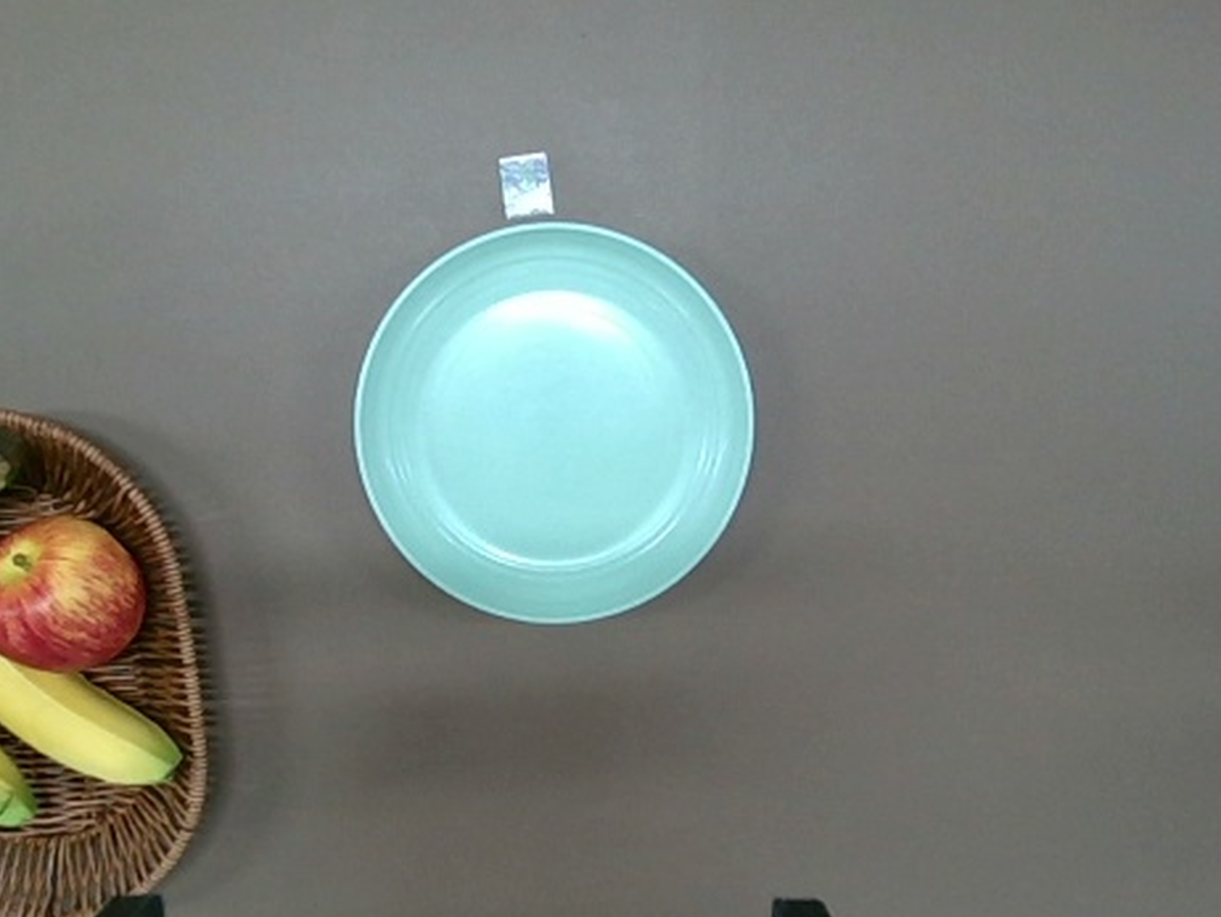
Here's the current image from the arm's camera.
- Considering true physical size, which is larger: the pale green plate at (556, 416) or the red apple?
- the pale green plate
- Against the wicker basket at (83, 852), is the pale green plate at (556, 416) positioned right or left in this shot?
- right
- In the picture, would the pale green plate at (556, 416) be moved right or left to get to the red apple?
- left
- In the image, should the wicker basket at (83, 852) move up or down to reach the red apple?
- up
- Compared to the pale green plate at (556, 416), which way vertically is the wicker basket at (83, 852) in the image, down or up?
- down
